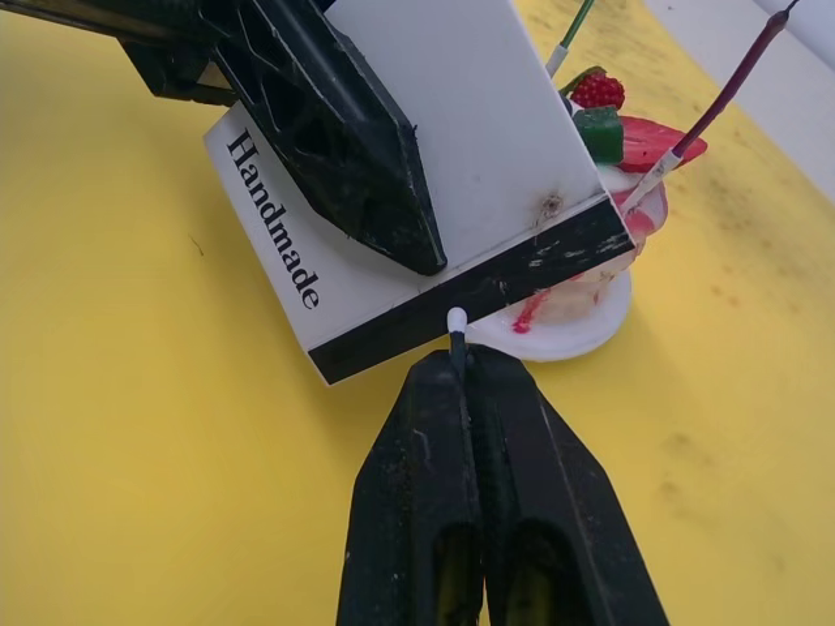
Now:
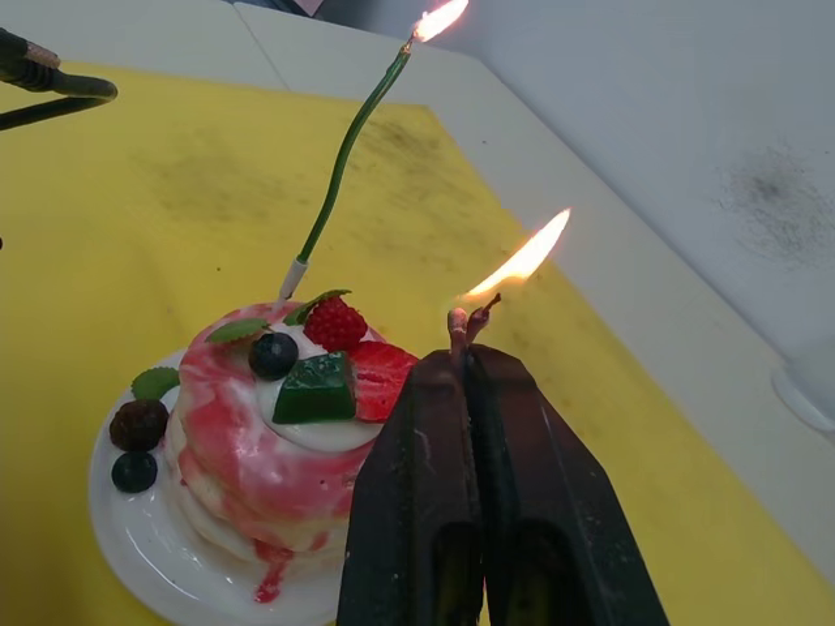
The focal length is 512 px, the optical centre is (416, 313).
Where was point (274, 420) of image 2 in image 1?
hidden
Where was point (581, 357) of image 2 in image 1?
[783, 211]
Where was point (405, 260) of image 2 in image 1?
hidden
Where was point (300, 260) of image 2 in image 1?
[563, 45]
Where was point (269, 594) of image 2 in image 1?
[522, 328]
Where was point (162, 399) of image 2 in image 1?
hidden
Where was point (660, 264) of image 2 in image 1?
out of view
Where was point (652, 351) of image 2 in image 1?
out of view
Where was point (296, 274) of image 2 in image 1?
[559, 56]
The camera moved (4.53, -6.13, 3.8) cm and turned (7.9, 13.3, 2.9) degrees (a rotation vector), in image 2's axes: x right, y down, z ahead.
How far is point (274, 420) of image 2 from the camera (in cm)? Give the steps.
In image 1: hidden, so can't triangulate
Depth by eye: about 14.9 cm
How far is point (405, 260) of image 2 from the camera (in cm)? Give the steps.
In image 1: hidden, so can't triangulate
Depth by eye: about 35.3 cm
